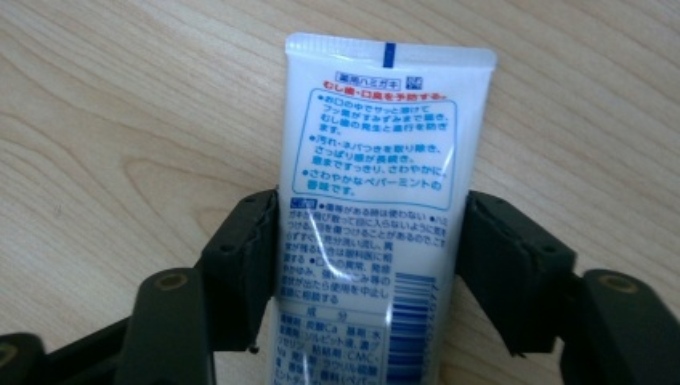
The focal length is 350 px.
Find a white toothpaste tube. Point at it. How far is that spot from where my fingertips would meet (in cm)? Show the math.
Where the fingertips would meet: at (366, 219), depth ≈ 11.2 cm
White toothpaste tube: at (385, 101), depth ≈ 8.5 cm
Forward = object depth − fingertip depth = 8.5 − 11.2 = -2.7 cm
Right of the fingertips ≈ 0.2 cm
Down from the fingertips ≈ -3.1 cm
Straight-line distance = √(forward² + right² + down²) = √((-2.7)² + 0.2² + (-3.1)²) = 4.1 cm
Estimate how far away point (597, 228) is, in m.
0.106
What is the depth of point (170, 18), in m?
0.110
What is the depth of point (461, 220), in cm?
8.5
